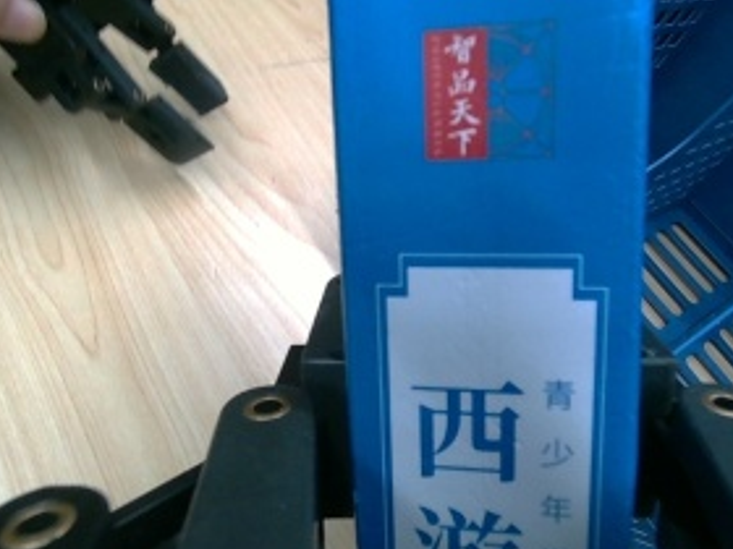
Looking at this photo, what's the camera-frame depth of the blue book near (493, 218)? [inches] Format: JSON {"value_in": 2.4}
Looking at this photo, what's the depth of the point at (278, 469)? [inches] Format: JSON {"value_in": 2.5}
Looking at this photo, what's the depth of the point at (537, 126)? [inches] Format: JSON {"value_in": 2.3}
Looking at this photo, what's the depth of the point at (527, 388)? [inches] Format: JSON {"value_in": 2.5}
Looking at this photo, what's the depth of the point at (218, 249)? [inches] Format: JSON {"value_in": 12.0}
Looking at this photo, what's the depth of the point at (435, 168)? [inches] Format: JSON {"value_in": 2.5}
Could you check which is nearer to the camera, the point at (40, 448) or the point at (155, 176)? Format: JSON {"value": "point at (40, 448)"}
